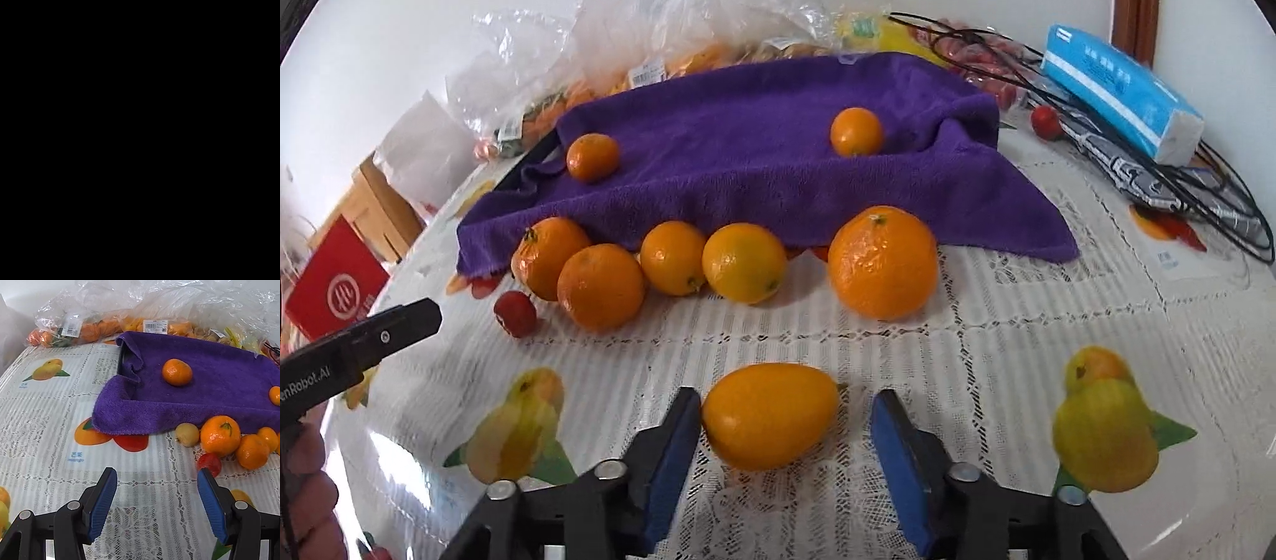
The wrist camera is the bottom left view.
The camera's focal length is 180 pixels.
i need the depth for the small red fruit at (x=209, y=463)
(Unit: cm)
14.8 centimeters
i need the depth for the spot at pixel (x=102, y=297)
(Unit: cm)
24.4 centimeters
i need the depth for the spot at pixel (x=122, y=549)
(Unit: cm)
10.8 centimeters
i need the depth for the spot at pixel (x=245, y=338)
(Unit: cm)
30.1 centimeters
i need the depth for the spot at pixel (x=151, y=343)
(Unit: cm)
30.7 centimeters
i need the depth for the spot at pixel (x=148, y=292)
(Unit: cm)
23.8 centimeters
